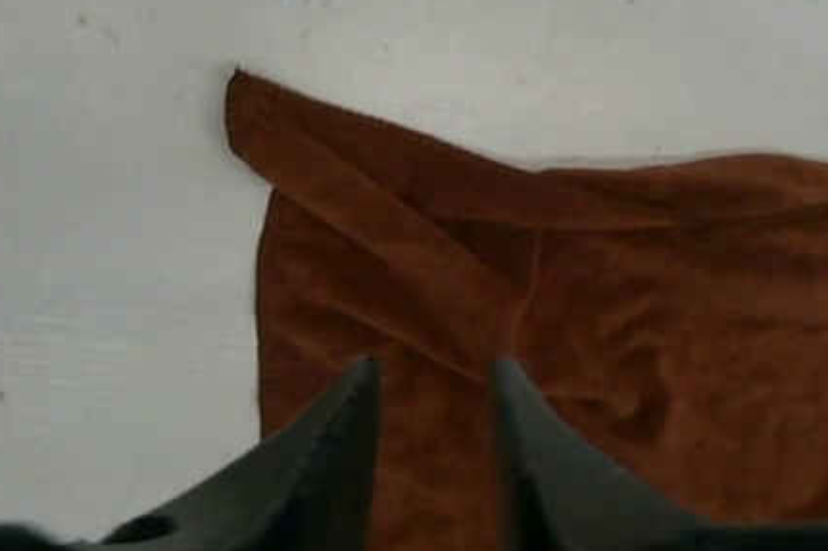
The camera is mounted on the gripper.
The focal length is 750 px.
Prompt: Is the gripper going to be short of the brown cloth at pixel (744, 323) even after moving 0.3 m in the direction it points? Return a boolean.
Response: False

Prompt: Lateral offset, tool tip to the brown cloth at pixel (744, 323)? (Unit: m) Positive means right.
Response: 0.147

